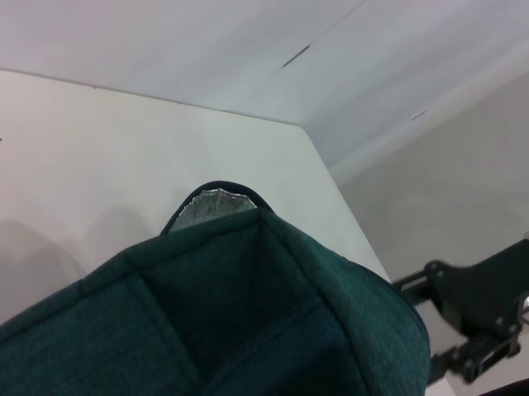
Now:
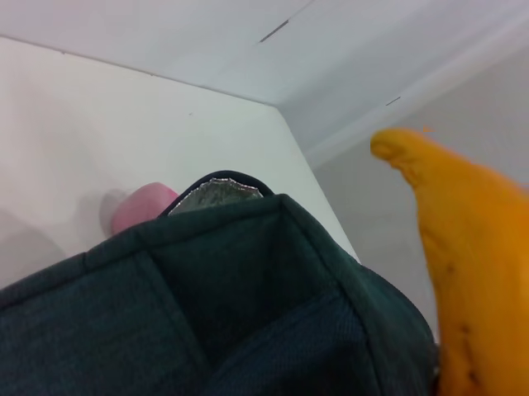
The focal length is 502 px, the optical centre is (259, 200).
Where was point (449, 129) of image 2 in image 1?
[479, 141]
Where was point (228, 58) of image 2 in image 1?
[251, 84]
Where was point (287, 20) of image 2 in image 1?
[308, 45]
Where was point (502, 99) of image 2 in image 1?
out of view
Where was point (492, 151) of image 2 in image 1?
[524, 162]
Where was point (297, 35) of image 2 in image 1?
[319, 58]
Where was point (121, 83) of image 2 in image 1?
[148, 113]
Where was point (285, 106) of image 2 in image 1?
[309, 125]
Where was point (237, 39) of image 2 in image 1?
[259, 65]
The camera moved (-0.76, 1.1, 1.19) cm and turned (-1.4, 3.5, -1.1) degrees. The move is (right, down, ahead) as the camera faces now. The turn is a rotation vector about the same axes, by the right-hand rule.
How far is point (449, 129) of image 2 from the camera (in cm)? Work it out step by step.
In image 1: (479, 141)
Lens distortion: small
Corrected for the turn = (479, 141) rotated by (1.4, -3.5, 1.1) degrees = (445, 134)
Parallax in y = 134 - 129 = 5 px, too small to triangulate
Depth ≈ 146.3 cm
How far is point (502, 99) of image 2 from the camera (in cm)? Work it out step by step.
In image 1: out of view, so can't triangulate
Depth ≈ 140.2 cm
